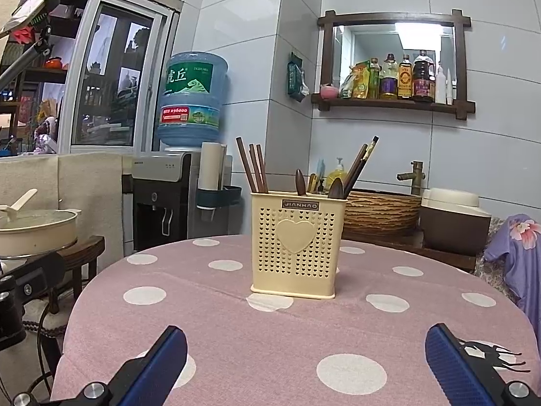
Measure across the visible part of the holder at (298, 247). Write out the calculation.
Real size ≈ 12.9 cm
Edge pixels: (252, 241), (338, 248)
Size in pixels = √((338 − 252)² + (248 − 241)²) = 86 px
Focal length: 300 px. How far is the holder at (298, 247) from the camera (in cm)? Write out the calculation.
Distance from the camera = focal length × real size / size in pixels = 300 × 12.9 / 86 = 45.0 cm
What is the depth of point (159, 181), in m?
0.988
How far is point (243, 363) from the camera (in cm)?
27.8
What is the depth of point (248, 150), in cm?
113.9
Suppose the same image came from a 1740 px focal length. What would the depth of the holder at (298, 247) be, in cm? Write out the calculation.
Distance from the camera = focal length × real size / size in pixels = 1740 × 12.9 / 86 = 261.0 cm
